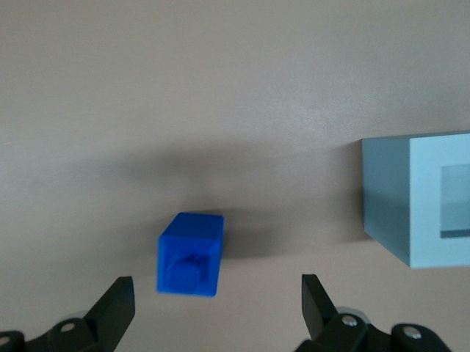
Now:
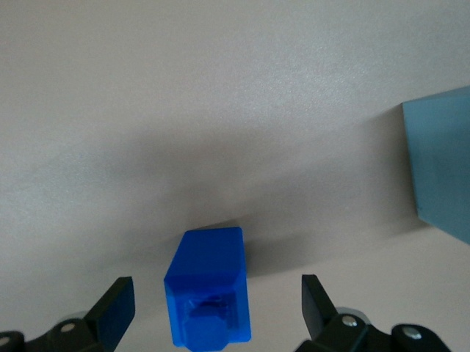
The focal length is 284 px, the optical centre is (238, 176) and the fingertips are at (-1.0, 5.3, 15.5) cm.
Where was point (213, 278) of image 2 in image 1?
[195, 242]
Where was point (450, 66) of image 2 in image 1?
[401, 117]
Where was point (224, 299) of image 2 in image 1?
[201, 258]
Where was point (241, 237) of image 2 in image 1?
[222, 222]
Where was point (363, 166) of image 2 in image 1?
[326, 183]
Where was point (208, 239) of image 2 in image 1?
[196, 220]
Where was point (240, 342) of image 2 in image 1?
[206, 295]
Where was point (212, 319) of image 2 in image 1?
[190, 267]
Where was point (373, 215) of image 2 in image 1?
[329, 223]
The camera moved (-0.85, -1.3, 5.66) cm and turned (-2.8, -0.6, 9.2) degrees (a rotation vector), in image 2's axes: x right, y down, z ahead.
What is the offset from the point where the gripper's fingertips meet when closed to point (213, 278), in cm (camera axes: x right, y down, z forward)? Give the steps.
In image 1: (195, 242)
Lens distortion: small
Corrected for the turn = (195, 242) rotated by (2.8, 0.6, -9.2) degrees = (208, 233)
Disparity in y = 233 - 278 = -45 px
Pixels from centre = 233 - 176 = 57 px
Depth = (focal length * move down - pixels from centre * move ahead) / disparity = (284 * (-1.3) - 57 * 5.66) / (-45) = (-369.2 - 322.62) / (-45) = -691.82 / (-45) = 15.4 cm
Right of the camera = (x - centre x) * depth / focal length = (213 - 238) * 15.4 / 284 = -1.4 cm
Down from the camera = (y - centre y) * depth / focal length = (278 - 176) * 15.4 / 284 = 5.5 cm
Offset = (right, down, depth) - fingertips = (-1.4, 5.5, 15.4) - (-1.0, 5.3, 15.5) = (-0.4, 0.2, -0.1) cm
Between the fingers? yes
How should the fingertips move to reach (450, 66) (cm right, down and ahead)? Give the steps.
In image 1: (401, 117)
Lens distortion: small
Corrected for the turn = (401, 117) rotated by (2.8, 0.6, -9.2) degrees = (394, 76)
Disparity in x = 394 - 450 = -56 px
Pixels from centre = 394 - 238 = 156 px
Depth = (focal length * move right - pixels from centre * move ahead) / disparity = (284 * (-0.85) - 156 * 5.66) / (-56) = (-241.4 - 882.96) / (-56) = -1124.36 / (-56) = 20.1 cm
Right of the camera ~ 15.2 cm
Down from the camera ~ -7.9 cm
Offset = (right, down, depth) - fingertips = (15.2, -7.9, 20.1) - (-1.0, 5.3, 15.5) = (16.2, -13.2, 4.6) cm
Between the fingers? no
